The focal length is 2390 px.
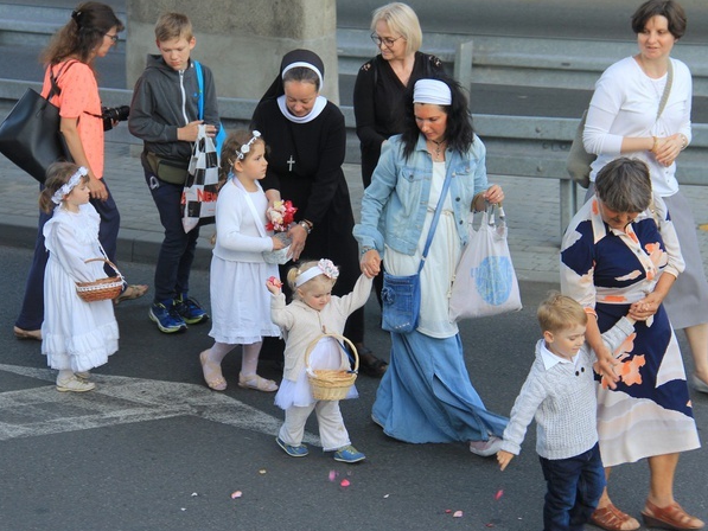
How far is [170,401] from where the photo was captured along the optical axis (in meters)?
12.4

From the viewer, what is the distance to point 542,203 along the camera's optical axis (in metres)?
19.0

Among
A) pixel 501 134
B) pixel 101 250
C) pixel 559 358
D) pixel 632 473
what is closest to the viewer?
pixel 559 358

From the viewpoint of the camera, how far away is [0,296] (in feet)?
50.7

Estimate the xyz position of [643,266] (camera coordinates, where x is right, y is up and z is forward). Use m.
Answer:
(1.12, 0.00, 9.24)

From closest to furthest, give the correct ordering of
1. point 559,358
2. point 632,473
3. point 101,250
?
point 559,358 < point 632,473 < point 101,250

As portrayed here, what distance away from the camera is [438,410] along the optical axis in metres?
11.2

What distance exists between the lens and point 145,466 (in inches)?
425

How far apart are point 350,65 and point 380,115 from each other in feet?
32.9

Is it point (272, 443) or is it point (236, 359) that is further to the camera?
point (236, 359)

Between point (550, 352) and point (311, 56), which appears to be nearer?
point (550, 352)

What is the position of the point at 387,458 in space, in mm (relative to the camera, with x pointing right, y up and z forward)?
(154, -893, 11082)

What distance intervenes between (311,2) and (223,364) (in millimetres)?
7010

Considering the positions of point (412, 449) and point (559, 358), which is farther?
point (412, 449)

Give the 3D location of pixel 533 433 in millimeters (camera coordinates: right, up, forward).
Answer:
(872, -817, 11633)

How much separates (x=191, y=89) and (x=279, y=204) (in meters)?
1.90

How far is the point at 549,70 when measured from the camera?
64.9 ft

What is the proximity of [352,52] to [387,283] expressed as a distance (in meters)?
12.5

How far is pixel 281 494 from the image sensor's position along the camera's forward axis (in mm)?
10319

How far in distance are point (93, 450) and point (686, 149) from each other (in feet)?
19.8

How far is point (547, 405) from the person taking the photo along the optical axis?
29.6 feet

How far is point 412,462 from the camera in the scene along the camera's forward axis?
1097cm

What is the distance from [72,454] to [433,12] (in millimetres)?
32581
